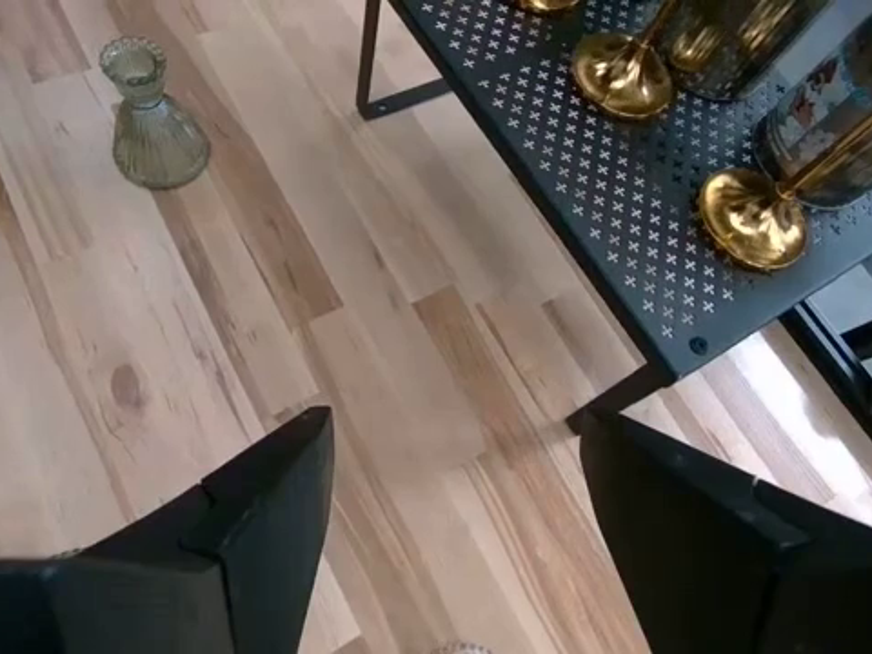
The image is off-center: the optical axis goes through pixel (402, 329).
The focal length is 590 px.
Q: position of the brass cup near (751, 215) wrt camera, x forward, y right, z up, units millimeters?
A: (333, 192, 65)
